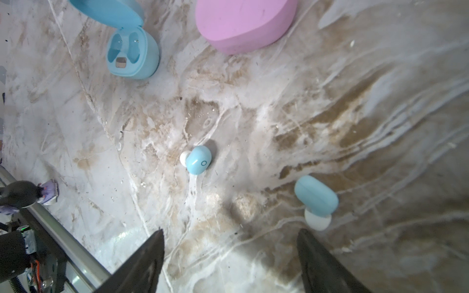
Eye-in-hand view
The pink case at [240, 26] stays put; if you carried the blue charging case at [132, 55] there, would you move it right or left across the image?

right

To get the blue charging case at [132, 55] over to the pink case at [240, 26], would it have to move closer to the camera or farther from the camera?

closer

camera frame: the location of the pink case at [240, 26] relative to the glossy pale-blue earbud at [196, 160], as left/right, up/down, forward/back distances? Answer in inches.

1 to the right / 3 up / 1 back

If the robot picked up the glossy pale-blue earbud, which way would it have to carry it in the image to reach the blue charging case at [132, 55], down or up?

up

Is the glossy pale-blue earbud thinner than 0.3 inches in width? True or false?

false

